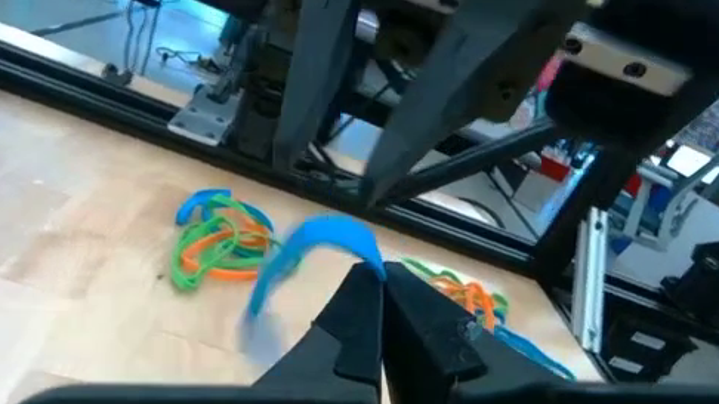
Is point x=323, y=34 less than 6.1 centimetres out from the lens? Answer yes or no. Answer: no
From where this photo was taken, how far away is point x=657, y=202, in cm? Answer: approx. 294.6 centimetres
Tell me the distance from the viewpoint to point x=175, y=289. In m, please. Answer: approx. 0.301 metres
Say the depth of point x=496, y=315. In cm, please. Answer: approx. 42.8 centimetres
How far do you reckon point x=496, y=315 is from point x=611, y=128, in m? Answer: approx. 0.289 metres
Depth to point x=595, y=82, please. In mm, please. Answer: approx. 175 millimetres
